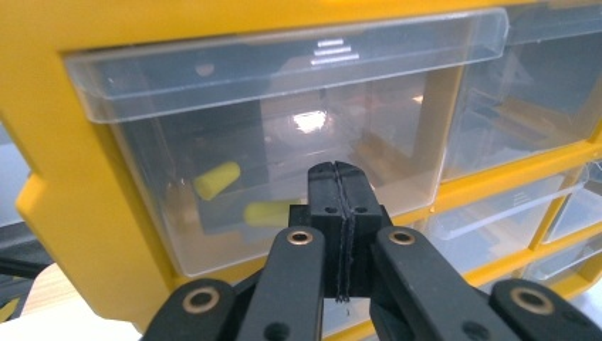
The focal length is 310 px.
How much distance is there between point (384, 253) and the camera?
69mm

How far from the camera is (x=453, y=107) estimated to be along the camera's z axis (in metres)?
0.129

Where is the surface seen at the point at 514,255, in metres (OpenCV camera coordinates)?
(0.163, 0.065, 0.235)

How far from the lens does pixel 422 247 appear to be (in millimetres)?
69

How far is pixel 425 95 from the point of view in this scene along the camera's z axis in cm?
10.4

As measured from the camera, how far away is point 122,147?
8.7 cm

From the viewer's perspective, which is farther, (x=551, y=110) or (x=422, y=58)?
(x=551, y=110)

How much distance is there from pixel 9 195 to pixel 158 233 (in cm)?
150.9

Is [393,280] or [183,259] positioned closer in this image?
[393,280]

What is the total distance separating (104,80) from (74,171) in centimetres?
2.4

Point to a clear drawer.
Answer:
(284,149)

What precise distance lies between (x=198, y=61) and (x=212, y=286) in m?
0.052

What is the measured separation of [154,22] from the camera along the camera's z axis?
67 mm

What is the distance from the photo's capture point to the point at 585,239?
0.838 ft

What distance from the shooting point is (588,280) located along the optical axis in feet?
1.047

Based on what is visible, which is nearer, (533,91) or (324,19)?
(324,19)

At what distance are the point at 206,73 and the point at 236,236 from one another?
0.191 ft

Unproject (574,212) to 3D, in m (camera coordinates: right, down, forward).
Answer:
(0.209, 0.032, 0.234)
